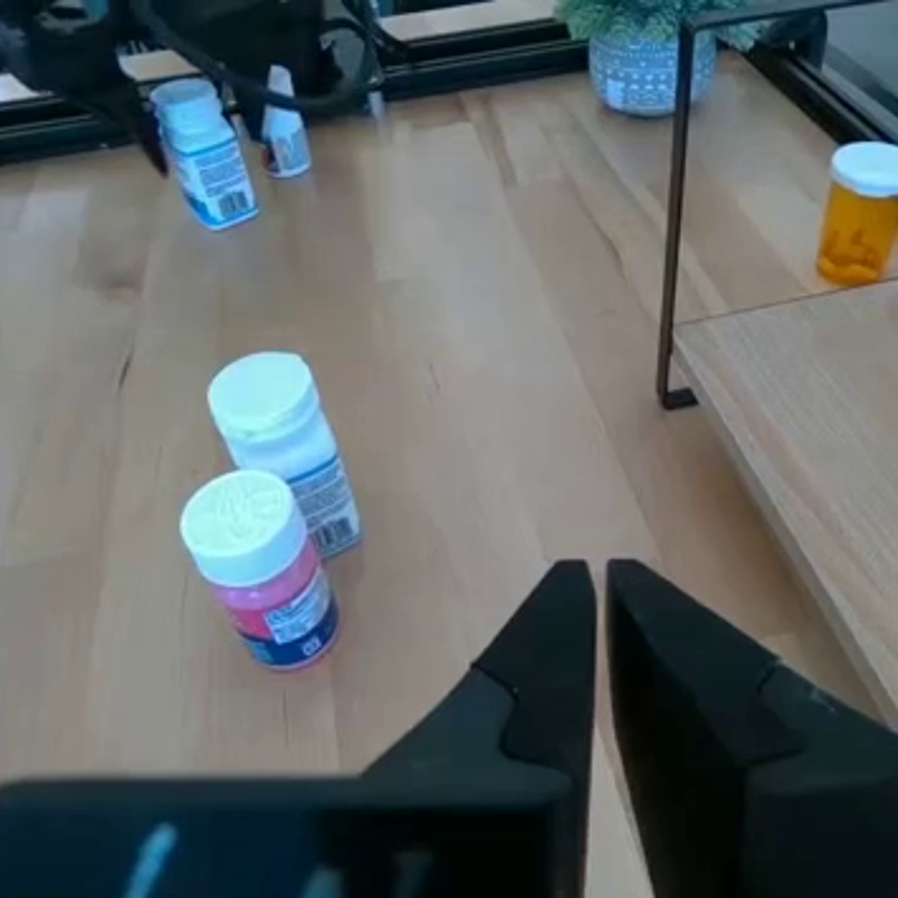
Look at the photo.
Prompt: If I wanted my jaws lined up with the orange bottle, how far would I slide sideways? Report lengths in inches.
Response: About 6.6 inches to the right, I think.

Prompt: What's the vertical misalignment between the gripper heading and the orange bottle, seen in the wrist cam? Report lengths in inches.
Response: Shift 1.9 inches up to line up.

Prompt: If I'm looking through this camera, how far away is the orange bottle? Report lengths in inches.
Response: Roughly 16.7 inches.

